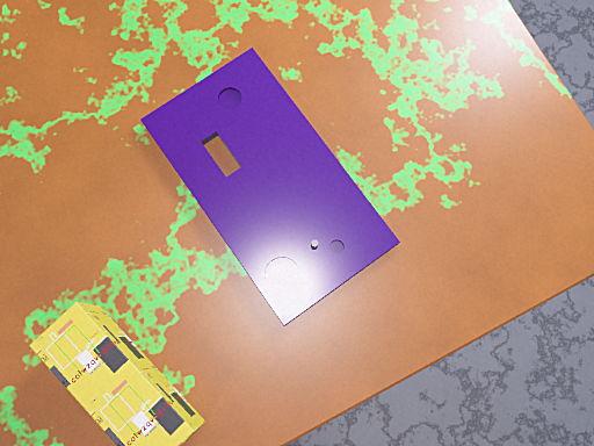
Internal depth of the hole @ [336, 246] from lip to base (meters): 0.005
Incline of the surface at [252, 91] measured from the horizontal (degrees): 0
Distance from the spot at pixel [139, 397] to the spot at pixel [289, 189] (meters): 0.178
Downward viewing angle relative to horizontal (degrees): 78
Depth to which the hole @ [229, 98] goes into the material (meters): 0.004
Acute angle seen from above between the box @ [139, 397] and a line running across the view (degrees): 45
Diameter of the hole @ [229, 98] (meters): 0.019
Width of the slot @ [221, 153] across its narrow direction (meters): 0.014
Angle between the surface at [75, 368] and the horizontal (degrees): 0
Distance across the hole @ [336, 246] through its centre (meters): 0.011
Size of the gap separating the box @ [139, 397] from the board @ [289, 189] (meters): 0.086
